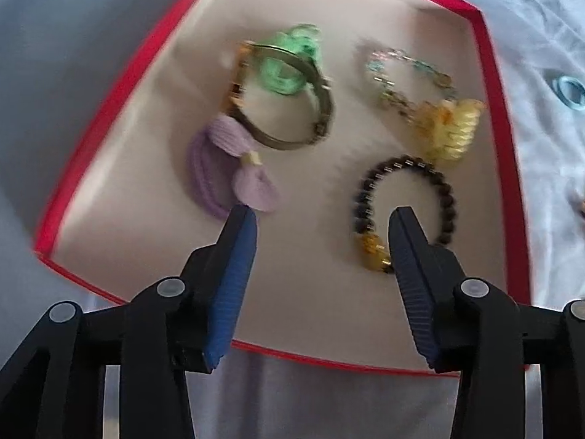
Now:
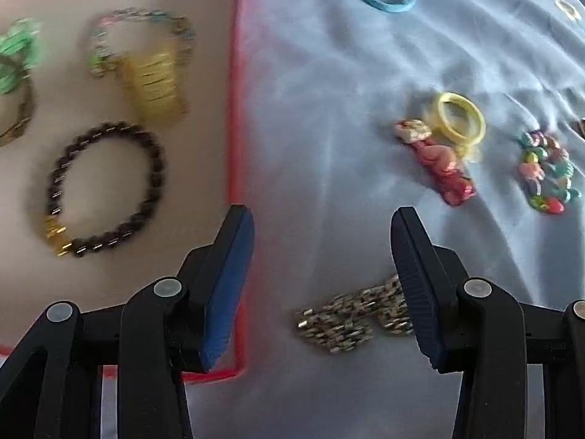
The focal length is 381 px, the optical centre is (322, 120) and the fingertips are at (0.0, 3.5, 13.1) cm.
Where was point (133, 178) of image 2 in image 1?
[428, 211]
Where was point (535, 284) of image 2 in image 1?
out of view
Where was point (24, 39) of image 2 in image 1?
[306, 46]
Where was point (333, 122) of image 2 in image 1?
[549, 192]
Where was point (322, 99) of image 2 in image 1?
[542, 172]
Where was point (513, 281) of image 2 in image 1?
out of view
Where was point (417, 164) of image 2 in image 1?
out of view
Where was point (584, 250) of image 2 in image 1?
out of view
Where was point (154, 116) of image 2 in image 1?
[446, 160]
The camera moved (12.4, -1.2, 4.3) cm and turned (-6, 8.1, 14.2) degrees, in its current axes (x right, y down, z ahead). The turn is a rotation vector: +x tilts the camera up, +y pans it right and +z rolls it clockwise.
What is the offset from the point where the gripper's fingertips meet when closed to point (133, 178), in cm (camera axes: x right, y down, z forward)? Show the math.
Same point in image 1: (428, 211)
Lens distortion: too large to triangulate
Estimated depth ~ 16.0 cm
Right of the camera ~ -8.8 cm
Down from the camera ~ 2.7 cm
Offset = (right, down, depth) - fingertips = (-8.8, 2.7, 16.0) - (0.0, 3.5, 13.1) = (-8.8, -0.8, 2.9) cm
Between the fingers? no
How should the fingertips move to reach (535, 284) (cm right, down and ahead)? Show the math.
Same point in image 1: out of view, so can't triangulate
Estimated depth ~ 16.5 cm
Right of the camera ~ 11.3 cm
Down from the camera ~ 8.7 cm
Offset = (right, down, depth) - fingertips = (11.3, 8.7, 16.5) - (0.0, 3.5, 13.1) = (11.3, 5.2, 3.4) cm
Between the fingers? no
